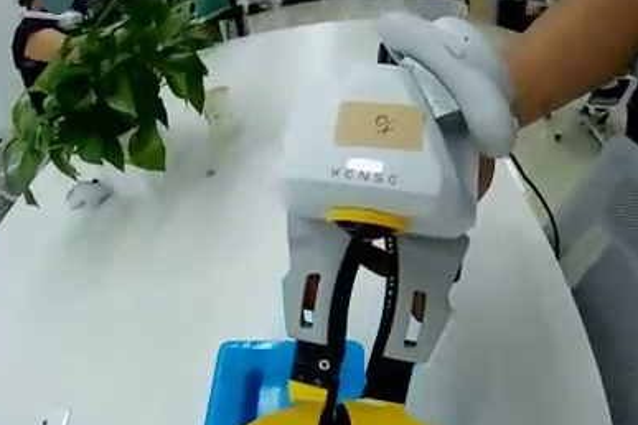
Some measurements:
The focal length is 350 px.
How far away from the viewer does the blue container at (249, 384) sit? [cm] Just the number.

29.9

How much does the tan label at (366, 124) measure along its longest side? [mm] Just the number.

25

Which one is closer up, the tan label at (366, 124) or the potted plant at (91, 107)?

tan label

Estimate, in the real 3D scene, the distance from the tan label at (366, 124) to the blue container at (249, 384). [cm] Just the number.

27.4

